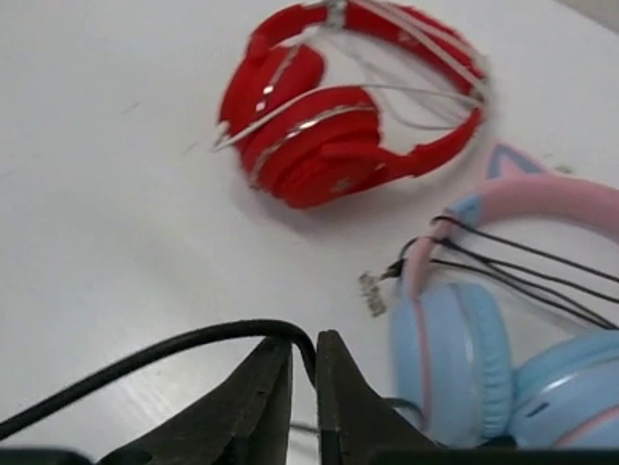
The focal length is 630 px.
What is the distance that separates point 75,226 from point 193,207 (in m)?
0.080

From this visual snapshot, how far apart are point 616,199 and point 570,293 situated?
6.6cm

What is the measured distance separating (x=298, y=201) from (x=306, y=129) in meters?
0.048

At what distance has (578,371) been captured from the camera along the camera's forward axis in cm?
27.8

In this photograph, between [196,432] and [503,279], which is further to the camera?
[503,279]

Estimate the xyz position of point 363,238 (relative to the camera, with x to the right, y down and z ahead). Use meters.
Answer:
(0.036, 0.004, 0.411)

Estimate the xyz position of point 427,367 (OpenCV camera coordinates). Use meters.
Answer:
(0.055, 0.063, 0.289)

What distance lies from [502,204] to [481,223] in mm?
18

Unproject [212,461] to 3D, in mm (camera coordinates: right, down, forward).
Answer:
(-12, 27, 74)

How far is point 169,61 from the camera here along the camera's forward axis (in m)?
0.507

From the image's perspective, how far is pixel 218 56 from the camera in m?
0.508

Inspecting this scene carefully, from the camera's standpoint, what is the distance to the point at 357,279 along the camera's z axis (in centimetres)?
39.5

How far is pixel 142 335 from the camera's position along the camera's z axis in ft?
1.251

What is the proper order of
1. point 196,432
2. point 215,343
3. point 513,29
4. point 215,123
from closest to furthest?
point 196,432 < point 215,343 < point 215,123 < point 513,29

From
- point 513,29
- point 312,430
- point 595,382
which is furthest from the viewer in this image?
point 513,29

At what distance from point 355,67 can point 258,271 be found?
19.1 cm

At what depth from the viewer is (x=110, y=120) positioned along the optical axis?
0.476 meters

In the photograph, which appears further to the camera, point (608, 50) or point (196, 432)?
point (608, 50)

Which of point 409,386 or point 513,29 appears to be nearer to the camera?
point 409,386

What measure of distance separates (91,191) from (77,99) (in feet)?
0.301

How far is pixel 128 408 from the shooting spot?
35.7 cm

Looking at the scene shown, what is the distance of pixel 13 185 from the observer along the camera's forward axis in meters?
0.448

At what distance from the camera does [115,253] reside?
1.356 ft
